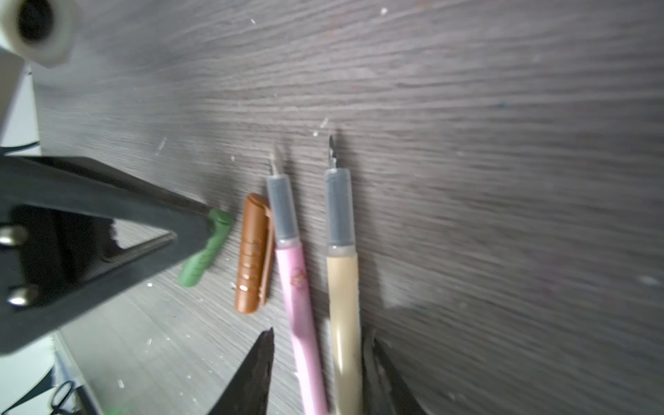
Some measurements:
Q: The distance from the gripper fingertips to the pink pen is what?
A: 0.022 metres
Q: Is the brown cap leftward or rightward of the gripper?
A: left
Q: How far forward along the gripper's axis does the brown cap sit relative to the gripper's fingertips?
A: 0.032 metres
